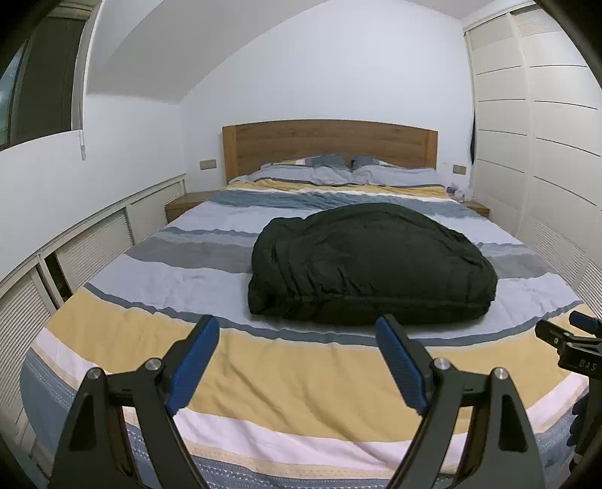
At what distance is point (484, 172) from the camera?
150.8cm

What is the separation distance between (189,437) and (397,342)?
0.325 metres

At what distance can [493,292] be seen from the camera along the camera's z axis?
369 mm

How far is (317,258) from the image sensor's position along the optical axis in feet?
1.464

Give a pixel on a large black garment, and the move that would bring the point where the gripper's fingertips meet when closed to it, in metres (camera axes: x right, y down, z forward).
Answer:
(371,263), offset (0.137, -0.015, 0.289)

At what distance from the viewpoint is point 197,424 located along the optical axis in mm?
241

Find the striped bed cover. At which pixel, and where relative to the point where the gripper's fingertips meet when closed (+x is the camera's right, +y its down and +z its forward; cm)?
[263, 376], offset (-5.5, 16.3, 19.9)

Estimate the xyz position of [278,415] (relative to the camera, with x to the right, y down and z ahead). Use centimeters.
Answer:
(-2.8, 22.6, 26.4)

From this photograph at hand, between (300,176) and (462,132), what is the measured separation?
1629mm

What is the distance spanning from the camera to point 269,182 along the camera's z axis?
1.518 metres

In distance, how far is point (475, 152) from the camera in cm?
158.2

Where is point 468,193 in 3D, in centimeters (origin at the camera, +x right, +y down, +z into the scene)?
(164.7, -57.7, 173.9)

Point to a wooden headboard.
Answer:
(331, 145)

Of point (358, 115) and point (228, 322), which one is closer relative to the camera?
point (228, 322)

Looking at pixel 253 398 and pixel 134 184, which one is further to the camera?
pixel 134 184

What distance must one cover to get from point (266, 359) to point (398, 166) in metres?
1.875

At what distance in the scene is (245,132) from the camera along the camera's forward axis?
169.8 cm

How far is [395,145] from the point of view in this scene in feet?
5.440

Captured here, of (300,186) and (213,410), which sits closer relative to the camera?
(213,410)

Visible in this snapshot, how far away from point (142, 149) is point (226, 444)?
71.25 inches
